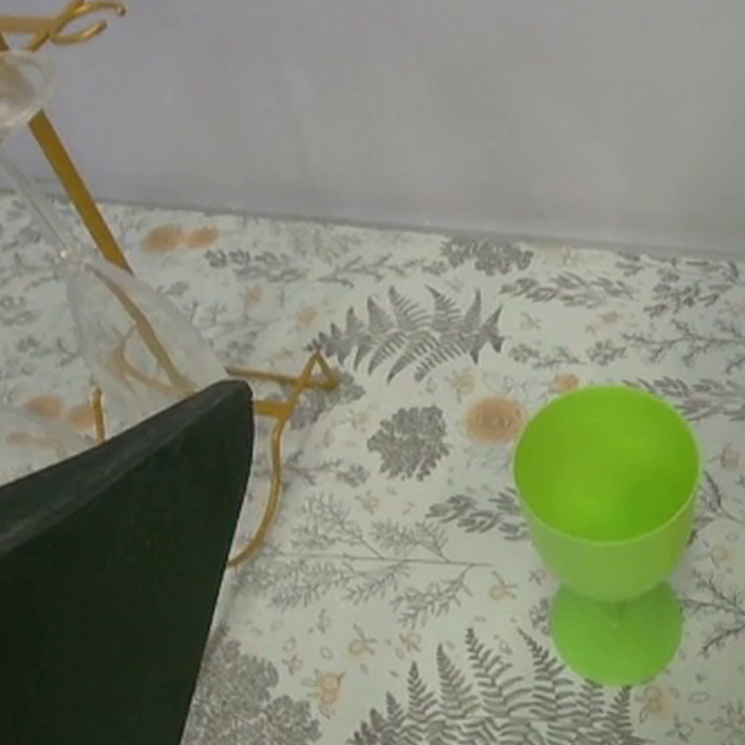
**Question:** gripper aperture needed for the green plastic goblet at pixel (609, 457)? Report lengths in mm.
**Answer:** 67 mm

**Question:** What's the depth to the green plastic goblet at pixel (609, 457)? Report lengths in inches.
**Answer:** 17.1 in

